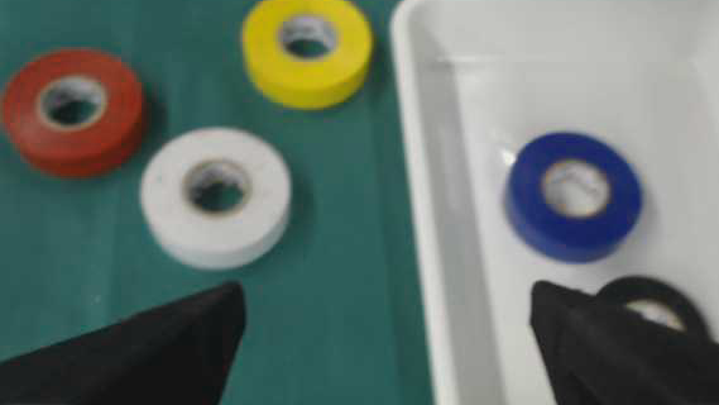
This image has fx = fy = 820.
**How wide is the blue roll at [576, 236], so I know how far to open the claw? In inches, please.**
2.8 inches

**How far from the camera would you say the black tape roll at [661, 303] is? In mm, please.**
418 millimeters

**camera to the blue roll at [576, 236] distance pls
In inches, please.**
16.9 inches

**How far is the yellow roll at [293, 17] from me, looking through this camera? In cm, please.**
47.7 centimeters

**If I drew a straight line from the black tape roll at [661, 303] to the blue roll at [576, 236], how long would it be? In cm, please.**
5.5 centimeters

